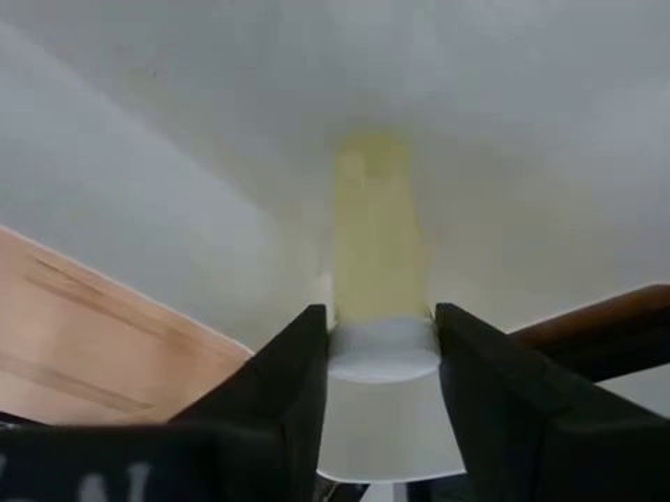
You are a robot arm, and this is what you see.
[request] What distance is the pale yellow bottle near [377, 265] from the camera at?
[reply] 10.5 cm.
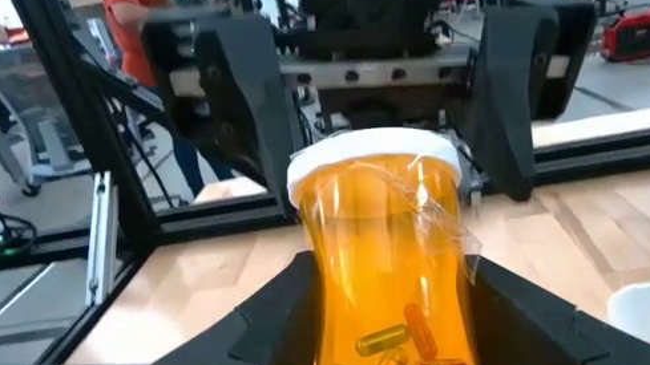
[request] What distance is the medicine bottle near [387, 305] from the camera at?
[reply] 8.6 cm.
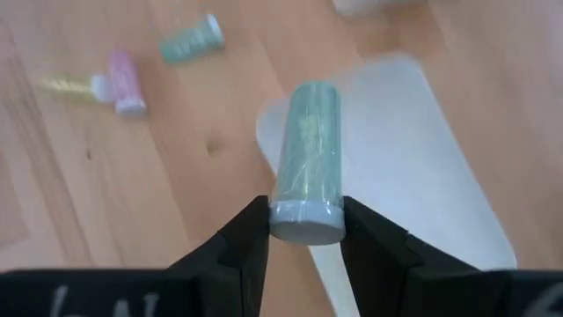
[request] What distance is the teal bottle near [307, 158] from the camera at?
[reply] 9.9 cm.
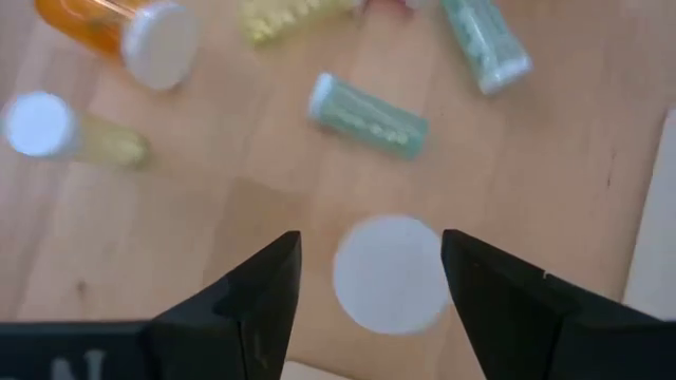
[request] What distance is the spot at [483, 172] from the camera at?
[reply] 20.0 cm.
